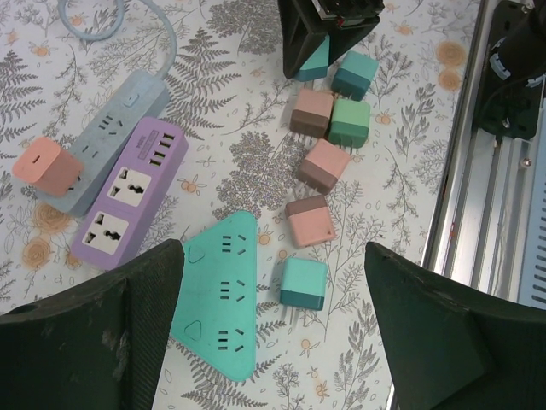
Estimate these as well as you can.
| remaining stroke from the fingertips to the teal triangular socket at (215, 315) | 3 cm |
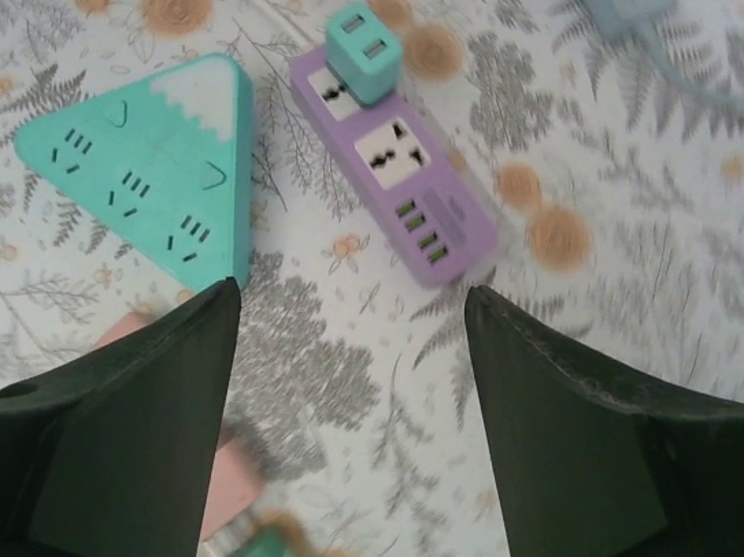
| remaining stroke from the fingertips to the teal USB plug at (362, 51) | 16 cm |
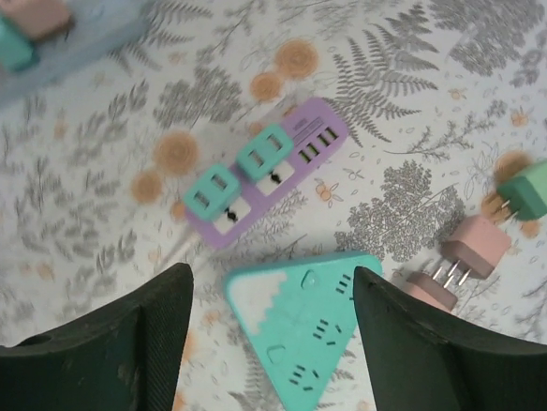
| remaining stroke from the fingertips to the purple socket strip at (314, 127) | 19 cm |
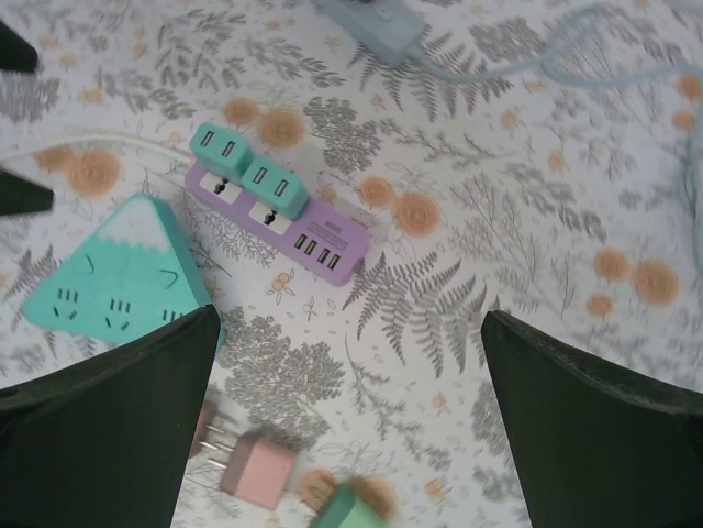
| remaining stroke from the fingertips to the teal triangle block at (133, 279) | 12 cm |
